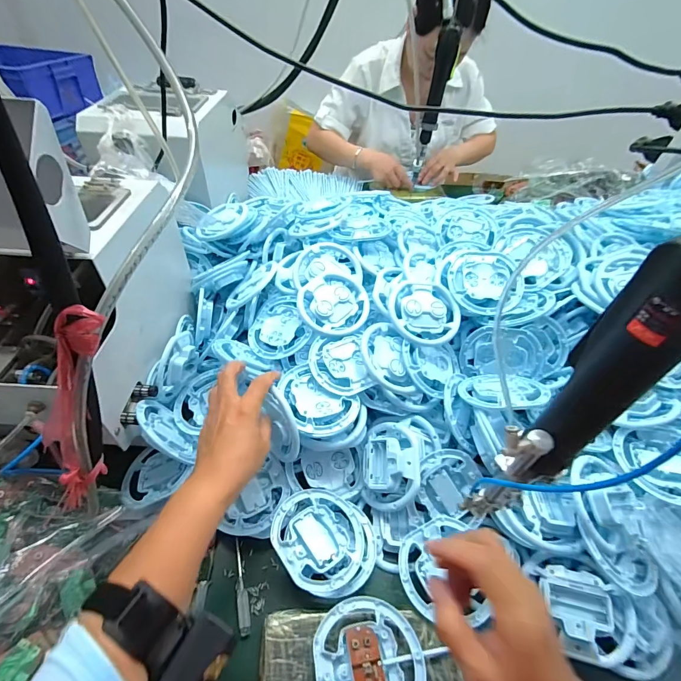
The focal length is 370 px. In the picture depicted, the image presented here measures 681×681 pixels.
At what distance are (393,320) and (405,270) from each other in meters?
0.099

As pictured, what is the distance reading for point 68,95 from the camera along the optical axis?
126.4 centimetres

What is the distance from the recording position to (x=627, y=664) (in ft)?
1.247

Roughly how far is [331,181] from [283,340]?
74.0 centimetres

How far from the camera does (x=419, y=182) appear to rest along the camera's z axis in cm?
106.1

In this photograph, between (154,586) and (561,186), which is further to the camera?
(561,186)

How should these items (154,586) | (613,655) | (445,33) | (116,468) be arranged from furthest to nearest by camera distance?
(445,33) > (116,468) > (613,655) > (154,586)

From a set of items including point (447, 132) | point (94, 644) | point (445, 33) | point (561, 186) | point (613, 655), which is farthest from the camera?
point (447, 132)

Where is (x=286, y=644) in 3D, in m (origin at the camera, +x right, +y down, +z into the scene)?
(-0.053, 0.299, 0.364)

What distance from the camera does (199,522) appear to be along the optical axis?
12.38 inches

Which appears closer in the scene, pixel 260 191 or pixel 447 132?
pixel 260 191

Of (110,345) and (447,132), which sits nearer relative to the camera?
(110,345)

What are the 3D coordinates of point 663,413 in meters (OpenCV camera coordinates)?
(0.411, 0.093, 0.486)

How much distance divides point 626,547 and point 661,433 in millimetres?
179

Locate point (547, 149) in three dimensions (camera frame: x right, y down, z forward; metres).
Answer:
(0.570, -0.528, 1.048)

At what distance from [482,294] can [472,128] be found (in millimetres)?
867

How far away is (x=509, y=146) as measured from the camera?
1.131 m

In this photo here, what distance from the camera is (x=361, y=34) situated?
116.0cm

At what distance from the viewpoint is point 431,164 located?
1.040 metres

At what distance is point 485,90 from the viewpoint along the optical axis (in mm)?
1100

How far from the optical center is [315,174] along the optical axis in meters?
1.094

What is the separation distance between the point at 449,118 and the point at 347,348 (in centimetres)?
94.8

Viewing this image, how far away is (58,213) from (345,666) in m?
0.489
